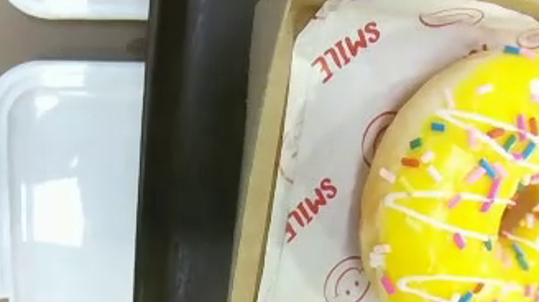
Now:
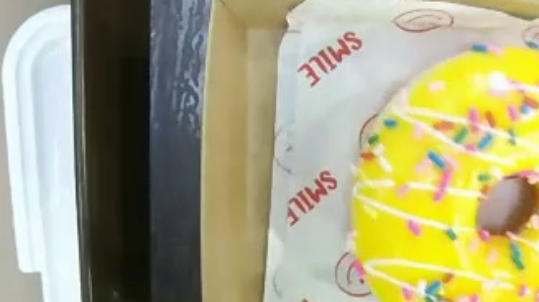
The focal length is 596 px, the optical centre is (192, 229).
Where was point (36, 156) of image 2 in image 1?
[9, 193]
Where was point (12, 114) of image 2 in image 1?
out of view
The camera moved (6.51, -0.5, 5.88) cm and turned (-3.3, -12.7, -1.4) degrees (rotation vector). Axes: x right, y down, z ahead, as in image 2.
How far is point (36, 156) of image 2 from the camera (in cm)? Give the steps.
In image 1: (9, 193)
Lens distortion: too large to triangulate
Depth ≈ 38.2 cm
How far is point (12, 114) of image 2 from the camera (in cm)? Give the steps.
In image 1: out of view, so can't triangulate
Depth ≈ 36.7 cm
